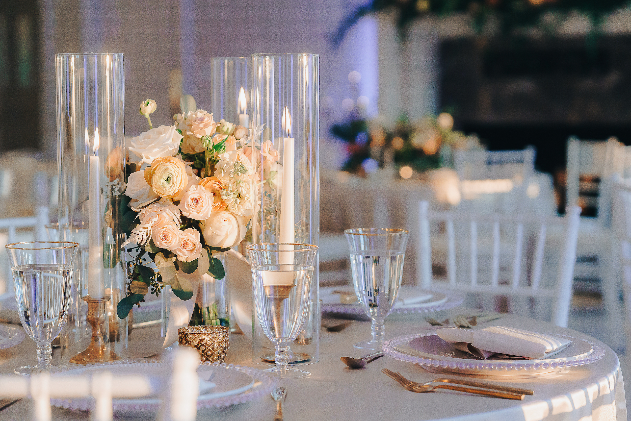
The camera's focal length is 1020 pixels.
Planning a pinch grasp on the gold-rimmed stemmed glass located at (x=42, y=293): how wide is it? 0.3 feet
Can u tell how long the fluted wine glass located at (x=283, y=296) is 0.6 feet
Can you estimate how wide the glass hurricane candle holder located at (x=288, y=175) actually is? 0.4 feet
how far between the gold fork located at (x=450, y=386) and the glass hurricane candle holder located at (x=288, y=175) 1.4 feet
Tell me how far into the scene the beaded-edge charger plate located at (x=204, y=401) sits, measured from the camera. 4.4 feet
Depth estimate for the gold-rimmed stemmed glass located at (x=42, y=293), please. 4.9 feet
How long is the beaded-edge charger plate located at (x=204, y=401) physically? 1.0 feet
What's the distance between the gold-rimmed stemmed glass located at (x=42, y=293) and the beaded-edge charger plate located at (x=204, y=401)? 1.1 feet
